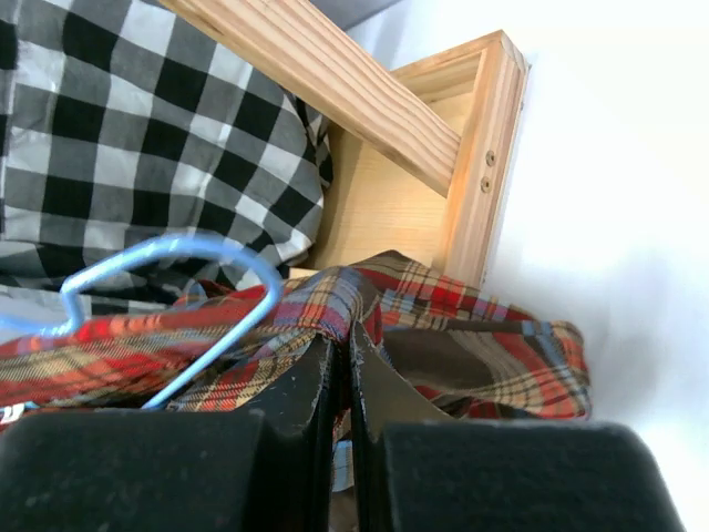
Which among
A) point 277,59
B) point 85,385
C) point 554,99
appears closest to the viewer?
point 85,385

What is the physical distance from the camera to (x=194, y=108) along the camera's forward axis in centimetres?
43.1

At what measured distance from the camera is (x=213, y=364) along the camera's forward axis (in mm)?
160

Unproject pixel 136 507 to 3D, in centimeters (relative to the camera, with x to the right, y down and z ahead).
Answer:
(-1.5, 1.7, 3.0)

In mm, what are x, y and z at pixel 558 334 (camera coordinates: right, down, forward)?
(108, 34, 228)

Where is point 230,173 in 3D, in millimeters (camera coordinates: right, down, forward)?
(-141, -110, 496)

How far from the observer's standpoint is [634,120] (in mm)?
307

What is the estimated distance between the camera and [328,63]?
259mm

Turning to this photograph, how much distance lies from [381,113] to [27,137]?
34.5 cm

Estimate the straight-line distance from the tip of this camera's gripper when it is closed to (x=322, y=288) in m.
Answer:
0.015

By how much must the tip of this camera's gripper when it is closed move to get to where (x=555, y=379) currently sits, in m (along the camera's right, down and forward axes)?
(0.100, 0.032, 0.058)

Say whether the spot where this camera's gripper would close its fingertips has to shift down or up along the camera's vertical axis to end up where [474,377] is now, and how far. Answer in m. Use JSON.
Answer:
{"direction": "down", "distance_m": 0.030}

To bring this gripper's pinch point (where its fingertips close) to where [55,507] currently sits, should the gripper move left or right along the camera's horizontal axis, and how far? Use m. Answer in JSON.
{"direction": "left", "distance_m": 0.017}

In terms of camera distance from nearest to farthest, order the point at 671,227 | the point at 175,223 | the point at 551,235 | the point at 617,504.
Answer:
the point at 617,504 → the point at 671,227 → the point at 551,235 → the point at 175,223

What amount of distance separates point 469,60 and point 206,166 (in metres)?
0.299

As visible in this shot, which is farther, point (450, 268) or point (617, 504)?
point (450, 268)

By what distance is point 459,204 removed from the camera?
0.333 m

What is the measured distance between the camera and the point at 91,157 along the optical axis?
0.439 meters

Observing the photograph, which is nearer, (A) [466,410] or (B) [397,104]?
(A) [466,410]

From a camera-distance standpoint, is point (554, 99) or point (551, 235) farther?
point (554, 99)

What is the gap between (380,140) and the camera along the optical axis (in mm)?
295

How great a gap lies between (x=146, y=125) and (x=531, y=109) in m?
0.378

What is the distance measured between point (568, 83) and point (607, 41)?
0.129 feet

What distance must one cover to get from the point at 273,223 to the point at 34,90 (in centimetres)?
25.0

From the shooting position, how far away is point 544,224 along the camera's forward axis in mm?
333

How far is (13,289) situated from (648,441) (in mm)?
538

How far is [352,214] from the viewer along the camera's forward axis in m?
0.503
